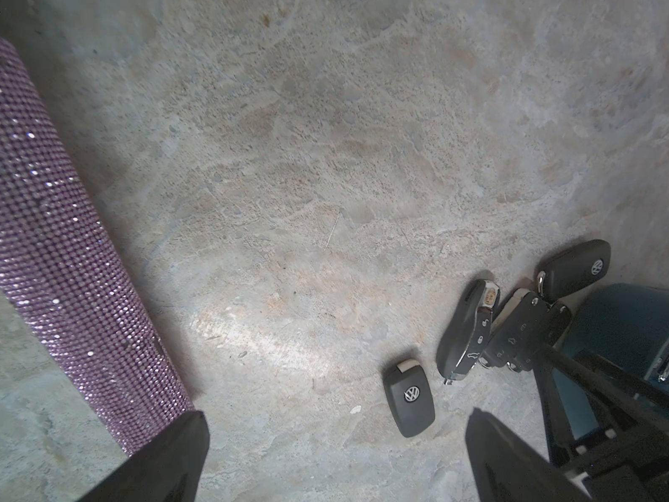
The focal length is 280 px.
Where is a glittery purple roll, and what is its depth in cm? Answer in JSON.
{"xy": [19, 208], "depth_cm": 10.0}
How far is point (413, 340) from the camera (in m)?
0.218
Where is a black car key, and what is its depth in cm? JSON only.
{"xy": [575, 269], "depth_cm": 22.4}
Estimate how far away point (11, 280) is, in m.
0.105
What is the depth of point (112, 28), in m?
0.120
